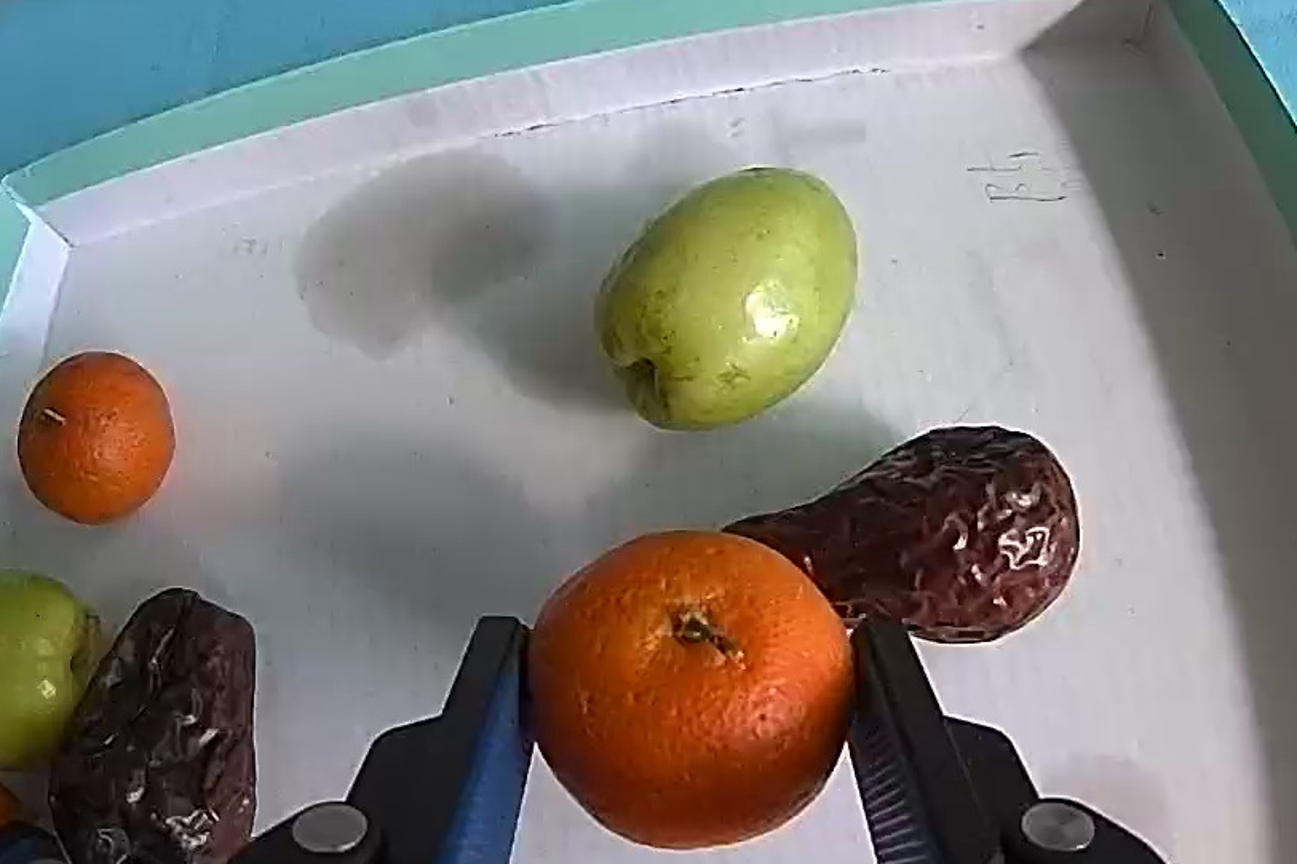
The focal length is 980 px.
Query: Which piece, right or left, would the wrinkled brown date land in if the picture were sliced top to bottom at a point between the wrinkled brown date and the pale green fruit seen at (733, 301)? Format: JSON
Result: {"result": "right"}
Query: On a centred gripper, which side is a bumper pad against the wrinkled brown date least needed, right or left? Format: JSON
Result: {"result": "left"}
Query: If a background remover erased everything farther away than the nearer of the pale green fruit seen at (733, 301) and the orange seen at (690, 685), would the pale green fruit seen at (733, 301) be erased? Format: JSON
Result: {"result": "yes"}
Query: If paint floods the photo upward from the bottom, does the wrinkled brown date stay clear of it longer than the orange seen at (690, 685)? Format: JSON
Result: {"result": "yes"}
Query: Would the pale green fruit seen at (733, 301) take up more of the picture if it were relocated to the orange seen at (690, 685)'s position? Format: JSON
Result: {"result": "yes"}
